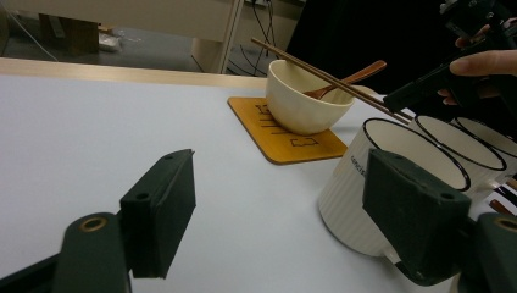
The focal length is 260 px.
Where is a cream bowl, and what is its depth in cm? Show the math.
Position in the image: (305, 99)
Edges: (267, 83), (335, 121)
Size in pixels = √((335 - 267)² + (121 - 83)²) = 78 px
Actual size ≈ 9.7 cm
Distance = focal length · actual size / size in pixels = 260 · 9.7 / 78 = 32.3 cm
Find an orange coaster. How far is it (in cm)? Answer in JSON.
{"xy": [283, 136], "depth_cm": 34.3}
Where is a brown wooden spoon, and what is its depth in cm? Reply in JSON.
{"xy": [350, 79], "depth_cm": 37.5}
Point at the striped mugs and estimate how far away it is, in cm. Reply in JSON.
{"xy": [348, 200], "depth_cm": 22.0}
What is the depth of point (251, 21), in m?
1.627
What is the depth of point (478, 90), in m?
0.294
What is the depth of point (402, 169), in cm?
8.4
